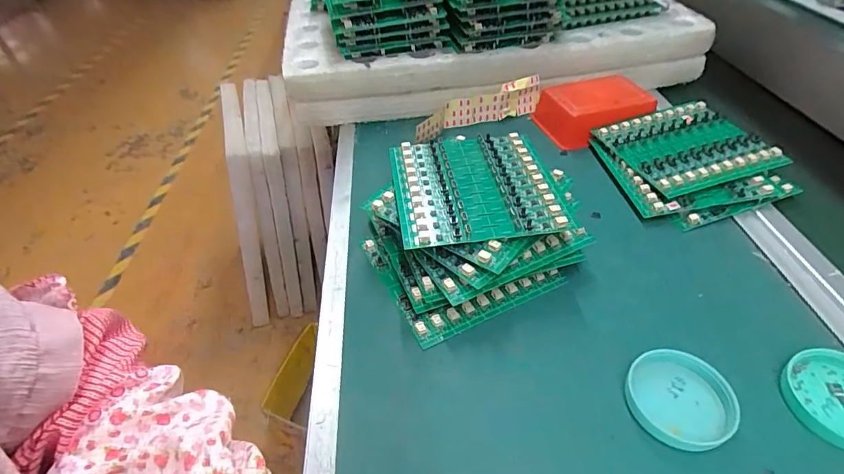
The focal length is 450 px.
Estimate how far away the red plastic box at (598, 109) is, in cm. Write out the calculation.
Endpoints: (542, 130), (632, 81)
Physical size ~ 12.7 cm
Size in the image = sqrt((632 - 542)**2 + (130 - 81)**2) = 102 px
Depth = focal length * physical size / size in the image = 450 * 12.7 / 102 = 56.0 cm
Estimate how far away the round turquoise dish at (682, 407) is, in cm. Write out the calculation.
Endpoints: (625, 399), (738, 399)
Physical size ~ 7.4 cm
Size in the image = 738 - 625 = 113 px
Depth = focal length * physical size / size in the image = 450 * 7.4 / 113 = 29.5 cm
